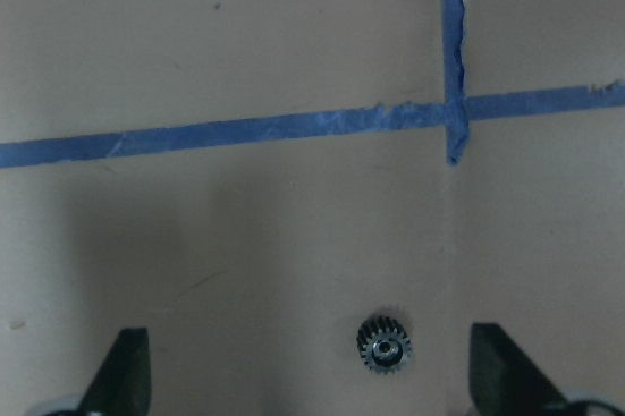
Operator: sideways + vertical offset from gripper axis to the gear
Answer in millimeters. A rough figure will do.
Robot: Right: 38 millimetres and down: 31 millimetres.
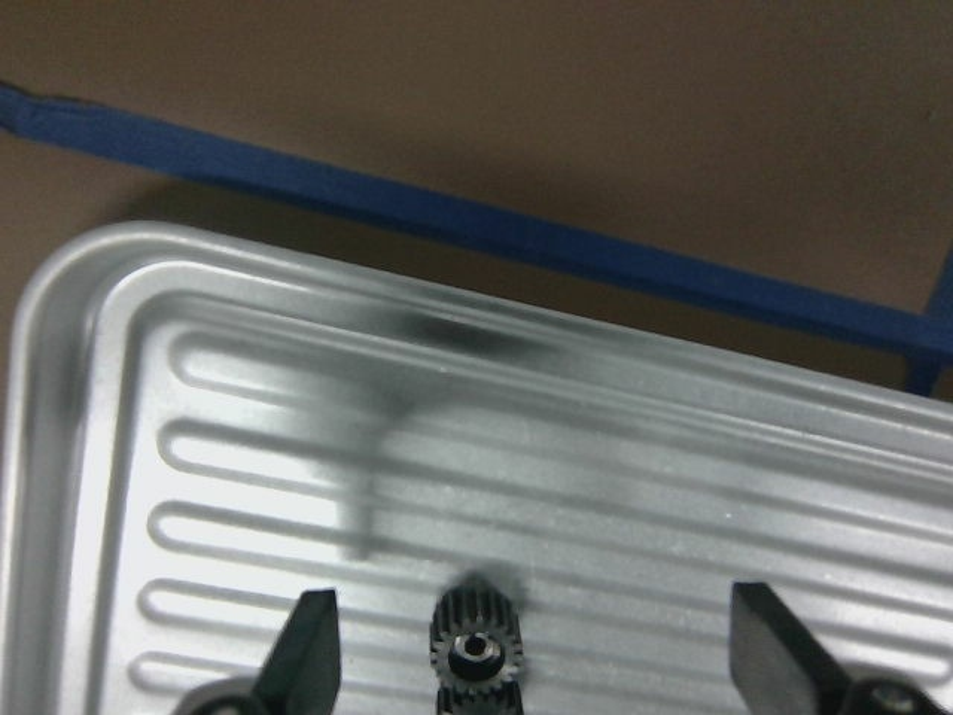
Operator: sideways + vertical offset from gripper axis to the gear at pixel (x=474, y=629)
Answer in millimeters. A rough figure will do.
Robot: Left: 13 millimetres and down: 3 millimetres.
